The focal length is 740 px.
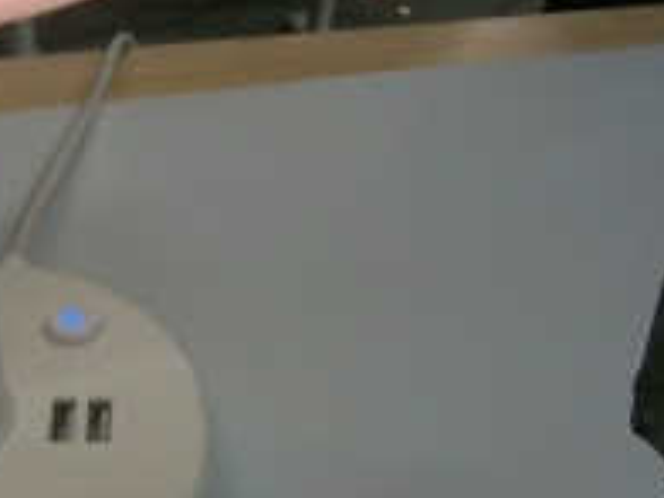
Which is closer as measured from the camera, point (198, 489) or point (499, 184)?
point (198, 489)

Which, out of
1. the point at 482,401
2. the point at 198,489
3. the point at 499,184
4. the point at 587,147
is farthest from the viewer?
the point at 587,147

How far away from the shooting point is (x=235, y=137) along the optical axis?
0.345 m

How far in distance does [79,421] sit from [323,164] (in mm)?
194

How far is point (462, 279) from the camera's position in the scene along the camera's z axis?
0.965ft

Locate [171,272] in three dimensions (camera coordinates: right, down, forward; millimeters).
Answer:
(-60, 9, 266)

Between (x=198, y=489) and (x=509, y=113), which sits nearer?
(x=198, y=489)

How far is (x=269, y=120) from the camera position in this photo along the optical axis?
0.361 meters

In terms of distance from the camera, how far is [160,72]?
40.5 centimetres

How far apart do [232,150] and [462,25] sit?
26.1cm

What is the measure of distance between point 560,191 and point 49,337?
249 mm

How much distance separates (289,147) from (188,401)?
18.3 centimetres

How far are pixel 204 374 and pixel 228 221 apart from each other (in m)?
0.081

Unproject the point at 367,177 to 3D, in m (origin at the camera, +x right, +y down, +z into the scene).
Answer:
(0.014, -0.032, 0.337)

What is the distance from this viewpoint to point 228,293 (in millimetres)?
263

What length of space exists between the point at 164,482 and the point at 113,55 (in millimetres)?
285

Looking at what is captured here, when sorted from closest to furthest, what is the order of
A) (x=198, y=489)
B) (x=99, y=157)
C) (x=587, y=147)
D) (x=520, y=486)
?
(x=198, y=489) < (x=520, y=486) < (x=99, y=157) < (x=587, y=147)

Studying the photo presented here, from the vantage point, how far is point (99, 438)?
0.559 feet

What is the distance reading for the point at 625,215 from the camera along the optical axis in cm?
35.0

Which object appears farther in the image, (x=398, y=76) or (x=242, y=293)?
(x=398, y=76)

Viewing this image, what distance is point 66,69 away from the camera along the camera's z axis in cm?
38.5

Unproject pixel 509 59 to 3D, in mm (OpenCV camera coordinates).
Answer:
(102, -112, 461)

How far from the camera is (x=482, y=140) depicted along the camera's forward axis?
38.1 centimetres
